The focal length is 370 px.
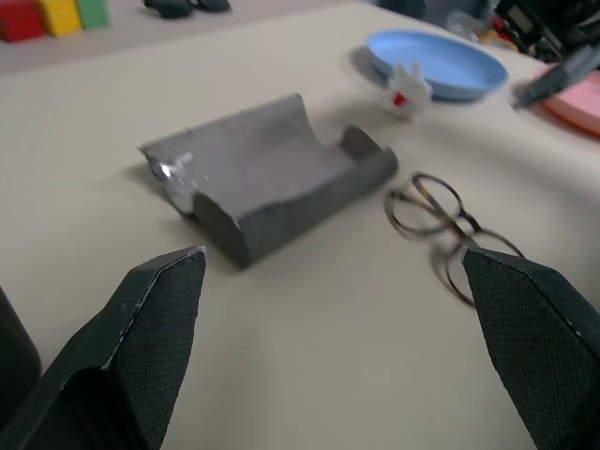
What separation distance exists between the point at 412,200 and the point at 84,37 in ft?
1.431

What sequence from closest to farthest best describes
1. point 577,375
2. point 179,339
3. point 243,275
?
point 577,375, point 179,339, point 243,275

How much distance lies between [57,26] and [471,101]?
500mm

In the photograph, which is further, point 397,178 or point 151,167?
point 397,178

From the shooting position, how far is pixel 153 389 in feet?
0.221

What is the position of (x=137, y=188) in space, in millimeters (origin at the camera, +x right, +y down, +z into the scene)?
(-111, -27, 254)

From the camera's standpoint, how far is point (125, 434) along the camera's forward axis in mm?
60

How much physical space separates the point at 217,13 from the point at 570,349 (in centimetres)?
64.6

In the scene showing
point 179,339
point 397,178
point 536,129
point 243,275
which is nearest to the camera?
point 179,339

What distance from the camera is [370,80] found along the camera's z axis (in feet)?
1.497

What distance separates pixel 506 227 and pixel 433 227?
0.058 m

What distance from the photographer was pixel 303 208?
0.227m

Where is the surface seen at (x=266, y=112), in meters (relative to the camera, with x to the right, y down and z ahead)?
(-0.027, -0.096, 0.309)

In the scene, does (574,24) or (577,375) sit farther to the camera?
(574,24)

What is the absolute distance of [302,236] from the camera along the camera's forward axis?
243 millimetres

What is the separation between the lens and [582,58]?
0.798ft

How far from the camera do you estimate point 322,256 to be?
0.234 metres

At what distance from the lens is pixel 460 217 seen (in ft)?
0.901

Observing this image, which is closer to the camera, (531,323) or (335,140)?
(531,323)

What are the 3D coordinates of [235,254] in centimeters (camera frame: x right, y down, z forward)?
(-3.7, 1.6, 21.6)

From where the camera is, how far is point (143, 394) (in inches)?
2.52

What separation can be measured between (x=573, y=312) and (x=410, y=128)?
33.7 cm

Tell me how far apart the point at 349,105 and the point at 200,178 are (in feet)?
0.661
